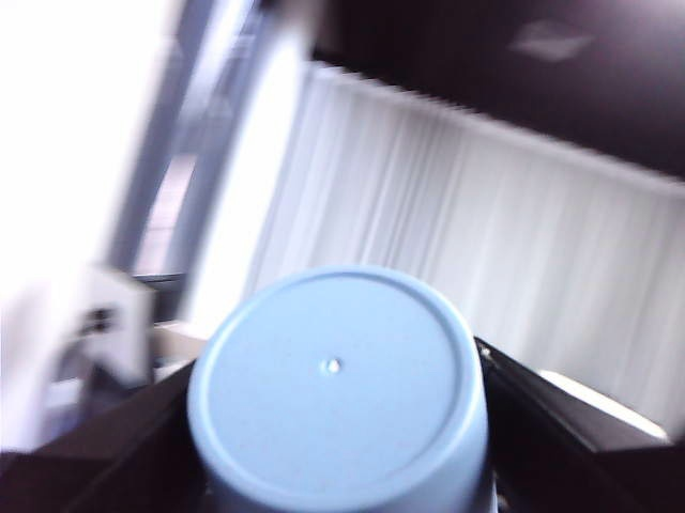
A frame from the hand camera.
please estimate depth for point (410, 215)
[A] 514 inches [B] 126 inches [C] 254 inches [D] 1039 inches
B
please estimate depth for point (393, 136)
[A] 269 inches [B] 128 inches [C] 1177 inches [D] 562 inches
B
please estimate depth for point (421, 407)
[A] 7 inches [B] 4 inches
B
please estimate depth for point (452, 352)
[A] 2 inches [B] 4 inches [C] 1 inch [D] 8 inches
B
please estimate depth for point (219, 416)
[A] 4 inches [B] 7 inches [C] 2 inches
A
please estimate depth for point (3, 383)
[A] 41 inches [B] 20 inches
A
